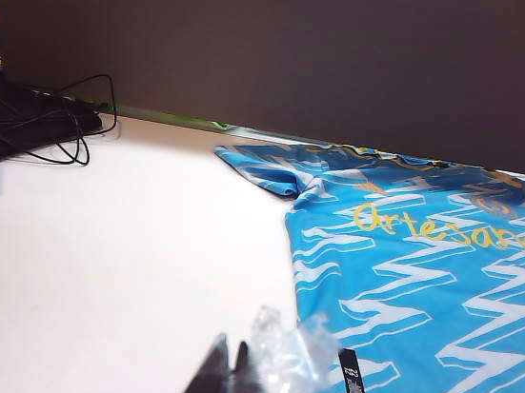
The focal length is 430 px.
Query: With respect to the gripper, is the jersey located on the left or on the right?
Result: right
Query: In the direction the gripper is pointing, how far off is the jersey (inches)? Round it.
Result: approximately 12 inches
